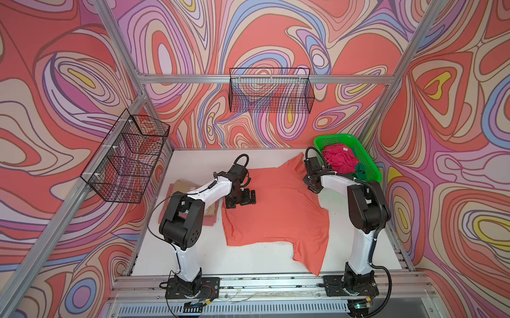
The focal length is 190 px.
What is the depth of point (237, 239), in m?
0.862
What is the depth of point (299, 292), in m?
0.738
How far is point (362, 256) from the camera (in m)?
0.603
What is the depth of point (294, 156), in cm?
121.1
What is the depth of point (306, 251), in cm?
83.3
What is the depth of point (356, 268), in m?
0.640
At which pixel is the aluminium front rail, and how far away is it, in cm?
(391, 286), 70.6 cm
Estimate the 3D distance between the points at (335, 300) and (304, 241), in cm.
23.3
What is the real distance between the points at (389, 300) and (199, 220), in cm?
73.9
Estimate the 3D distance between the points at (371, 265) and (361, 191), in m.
0.262
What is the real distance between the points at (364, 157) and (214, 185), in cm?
89.2
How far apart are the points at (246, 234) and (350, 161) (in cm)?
70.6
